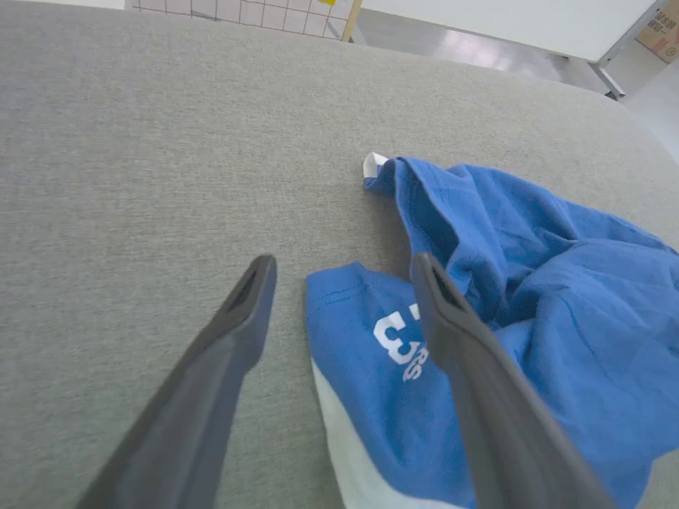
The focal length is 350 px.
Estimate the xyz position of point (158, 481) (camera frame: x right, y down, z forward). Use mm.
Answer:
(-28, 35, 52)

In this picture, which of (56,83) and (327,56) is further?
(327,56)

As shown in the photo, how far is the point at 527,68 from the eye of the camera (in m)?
1.229

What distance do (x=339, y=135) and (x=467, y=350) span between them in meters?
0.205

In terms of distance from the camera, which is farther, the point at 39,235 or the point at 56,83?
the point at 56,83

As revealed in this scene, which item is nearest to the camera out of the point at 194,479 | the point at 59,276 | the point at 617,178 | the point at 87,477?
the point at 194,479

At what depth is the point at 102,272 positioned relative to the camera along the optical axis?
15.5 cm

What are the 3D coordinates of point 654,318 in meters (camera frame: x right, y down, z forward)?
(0.166, 0.034, 0.180)

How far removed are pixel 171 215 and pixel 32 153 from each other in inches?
3.07

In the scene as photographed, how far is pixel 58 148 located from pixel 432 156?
24.4 centimetres

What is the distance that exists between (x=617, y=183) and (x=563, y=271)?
256 millimetres

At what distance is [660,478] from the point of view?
230mm

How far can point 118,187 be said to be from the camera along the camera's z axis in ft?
0.573

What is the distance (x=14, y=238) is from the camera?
0.148 m

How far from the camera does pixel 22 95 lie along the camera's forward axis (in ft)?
0.592

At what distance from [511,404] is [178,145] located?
0.206 m

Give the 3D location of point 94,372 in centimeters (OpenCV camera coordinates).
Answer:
(-10.1, 4.9, 13.9)

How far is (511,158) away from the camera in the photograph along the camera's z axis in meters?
0.308

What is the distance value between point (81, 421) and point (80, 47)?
23.0 cm

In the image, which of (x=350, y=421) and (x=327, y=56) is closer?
(x=350, y=421)

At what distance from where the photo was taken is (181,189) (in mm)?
186

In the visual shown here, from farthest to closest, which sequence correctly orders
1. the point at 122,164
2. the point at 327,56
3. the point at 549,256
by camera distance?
the point at 327,56 > the point at 549,256 > the point at 122,164

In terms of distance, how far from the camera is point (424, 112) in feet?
0.979
